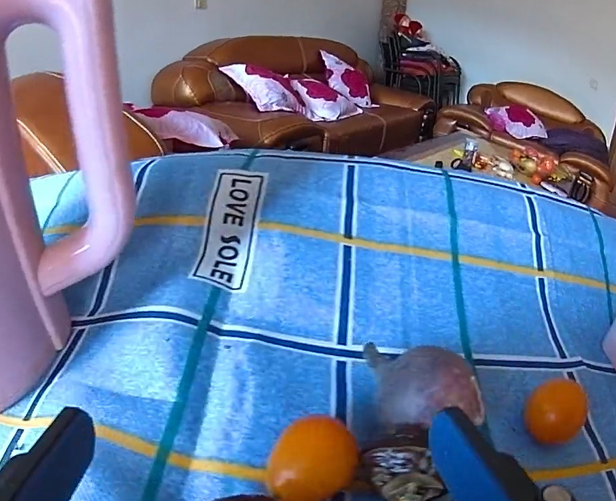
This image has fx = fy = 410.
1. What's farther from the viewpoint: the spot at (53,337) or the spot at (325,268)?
It's the spot at (325,268).
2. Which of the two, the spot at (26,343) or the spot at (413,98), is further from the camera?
The spot at (413,98) sits farther back.
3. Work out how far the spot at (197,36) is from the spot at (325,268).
They're about 253 centimetres apart.
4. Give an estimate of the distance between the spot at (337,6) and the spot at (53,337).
I get 380 centimetres.
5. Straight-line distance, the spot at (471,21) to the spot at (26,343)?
About 446 centimetres.
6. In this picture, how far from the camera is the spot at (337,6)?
Approximately 321 centimetres.
